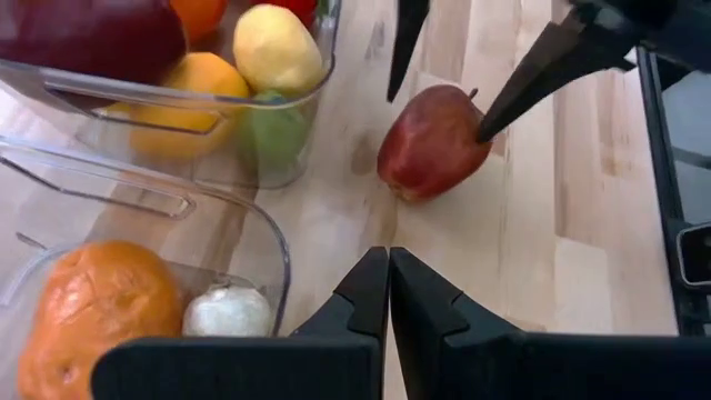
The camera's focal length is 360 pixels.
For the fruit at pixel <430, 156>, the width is 75mm.
